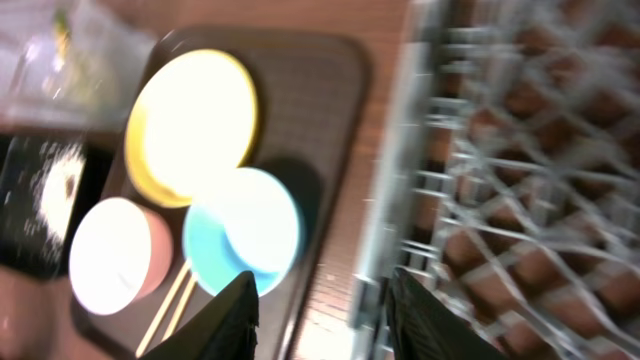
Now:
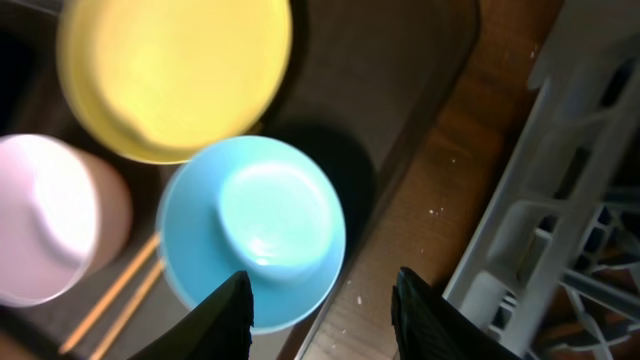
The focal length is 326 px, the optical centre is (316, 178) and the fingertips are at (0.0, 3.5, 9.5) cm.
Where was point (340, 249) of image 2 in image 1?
[300, 239]
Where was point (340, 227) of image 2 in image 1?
[299, 224]
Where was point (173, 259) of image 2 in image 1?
[199, 271]
